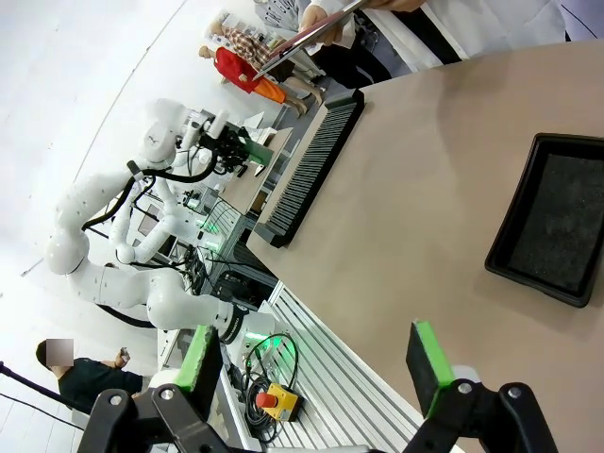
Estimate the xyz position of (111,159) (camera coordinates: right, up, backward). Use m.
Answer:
(-2.859, 1.109, -4.444)

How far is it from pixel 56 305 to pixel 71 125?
262.0 cm

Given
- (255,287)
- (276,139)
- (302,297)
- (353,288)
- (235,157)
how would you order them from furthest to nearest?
1. (255,287)
2. (276,139)
3. (235,157)
4. (302,297)
5. (353,288)

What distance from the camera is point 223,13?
13.312 ft

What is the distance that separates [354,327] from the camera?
52.9 cm

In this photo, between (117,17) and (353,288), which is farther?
(117,17)

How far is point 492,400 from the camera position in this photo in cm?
8.6

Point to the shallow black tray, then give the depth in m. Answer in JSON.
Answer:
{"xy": [557, 227], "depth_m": 0.300}

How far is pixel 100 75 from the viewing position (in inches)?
158.65

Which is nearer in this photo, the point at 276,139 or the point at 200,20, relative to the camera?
the point at 276,139

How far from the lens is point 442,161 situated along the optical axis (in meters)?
0.528

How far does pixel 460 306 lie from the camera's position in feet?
1.264

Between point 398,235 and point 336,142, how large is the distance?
41.2 centimetres

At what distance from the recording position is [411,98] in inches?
27.13

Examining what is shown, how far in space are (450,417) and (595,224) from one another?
32.2cm

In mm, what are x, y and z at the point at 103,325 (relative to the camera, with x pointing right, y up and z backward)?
(-2610, -1194, -3798)

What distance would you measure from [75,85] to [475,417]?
5.633 metres

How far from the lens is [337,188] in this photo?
0.796 metres
